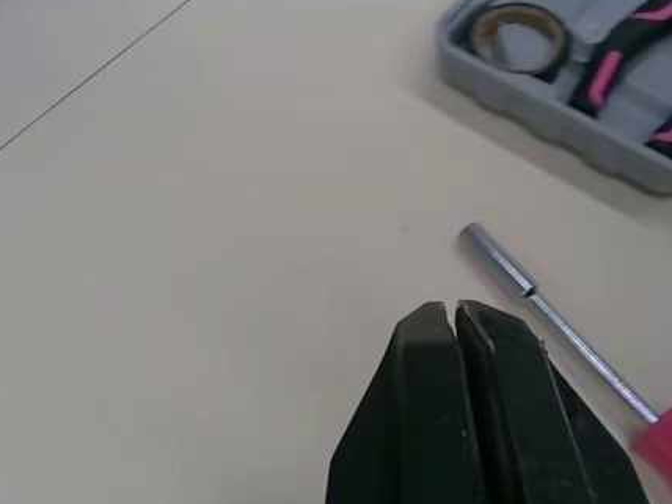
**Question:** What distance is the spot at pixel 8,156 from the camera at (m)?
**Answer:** 0.260 m

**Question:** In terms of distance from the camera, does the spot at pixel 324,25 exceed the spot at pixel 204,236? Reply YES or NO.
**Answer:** YES

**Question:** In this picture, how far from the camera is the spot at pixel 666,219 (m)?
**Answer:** 0.216 m

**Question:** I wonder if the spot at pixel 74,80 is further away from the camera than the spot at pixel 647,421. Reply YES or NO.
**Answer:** YES

